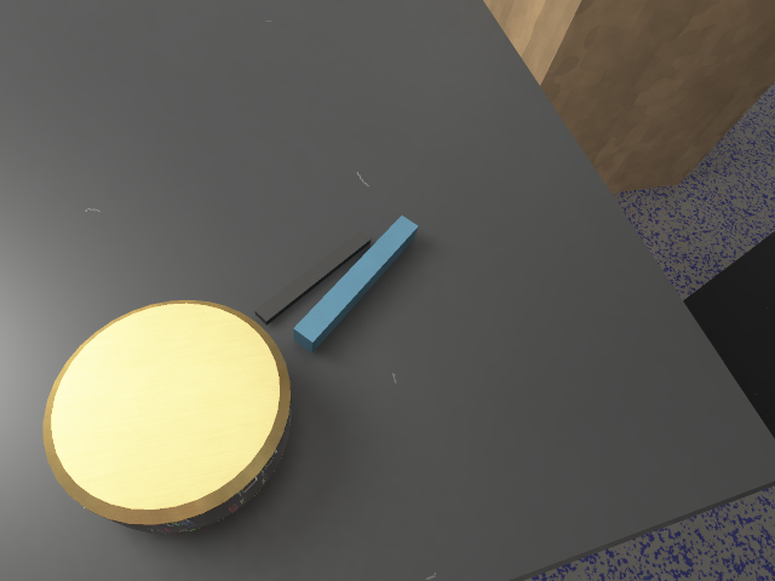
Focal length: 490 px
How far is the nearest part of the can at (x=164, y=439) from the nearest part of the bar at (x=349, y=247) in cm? 1.3
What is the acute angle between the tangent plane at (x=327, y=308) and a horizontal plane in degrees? 0
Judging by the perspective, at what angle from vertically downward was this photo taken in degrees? 33
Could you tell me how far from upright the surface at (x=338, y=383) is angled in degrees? 90
